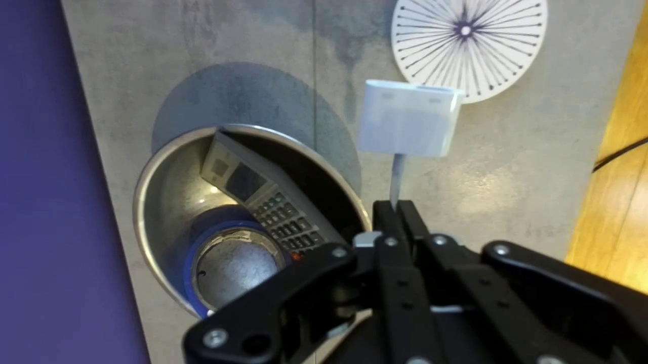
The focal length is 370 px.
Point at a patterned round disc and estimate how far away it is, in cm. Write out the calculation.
Location: (467, 42)
Opposite edges: (393, 51), (537, 51)
Apparent size = 537 - 393 = 144 px
Physical size ~ 9.8 cm
Distance = focal length * physical size / apparent size = 370 * 9.8 / 144 = 25.2 cm
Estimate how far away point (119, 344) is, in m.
0.448
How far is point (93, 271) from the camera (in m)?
0.401
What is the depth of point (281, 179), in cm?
25.5
